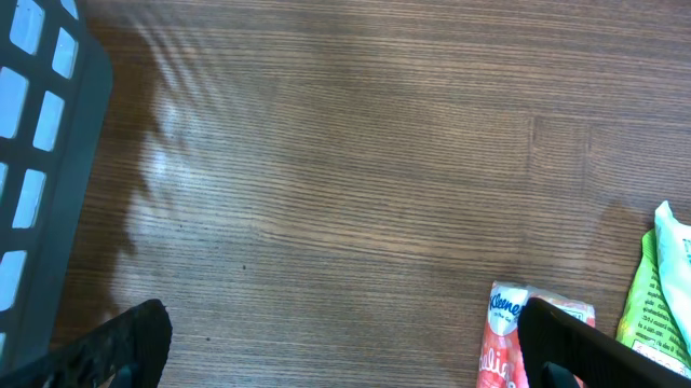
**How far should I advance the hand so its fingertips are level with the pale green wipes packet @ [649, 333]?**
About 6.8 centimetres.

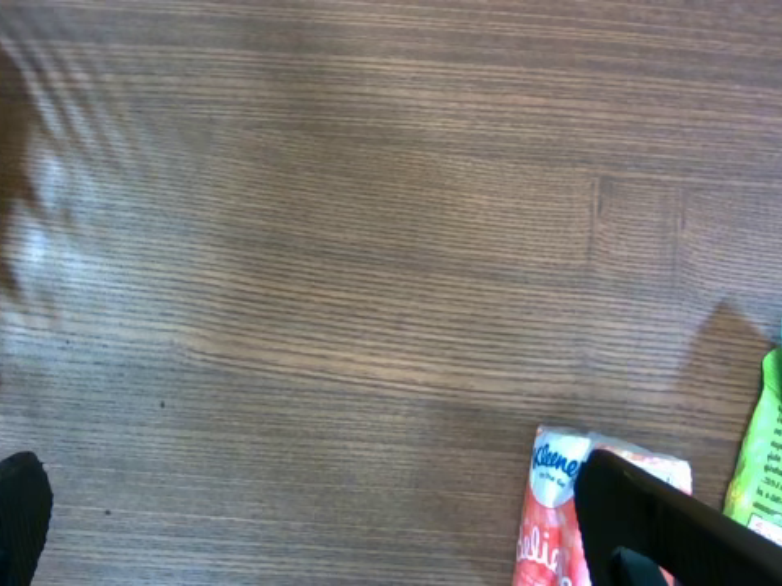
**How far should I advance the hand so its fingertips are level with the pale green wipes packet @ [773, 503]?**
About 6.8 centimetres.

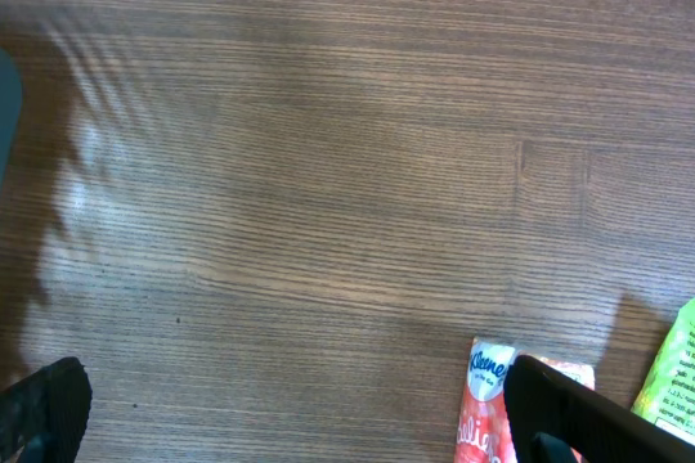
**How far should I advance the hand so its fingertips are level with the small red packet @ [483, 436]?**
About 4.8 centimetres.

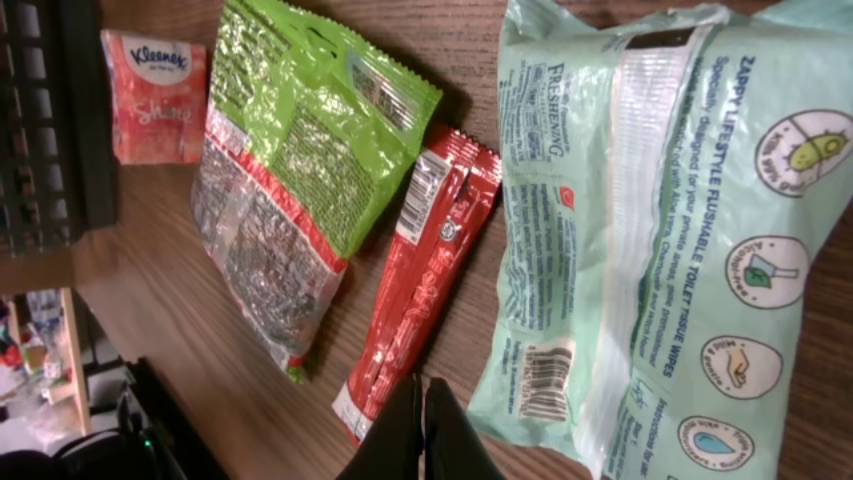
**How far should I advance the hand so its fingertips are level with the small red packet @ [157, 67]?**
About 19.7 centimetres.

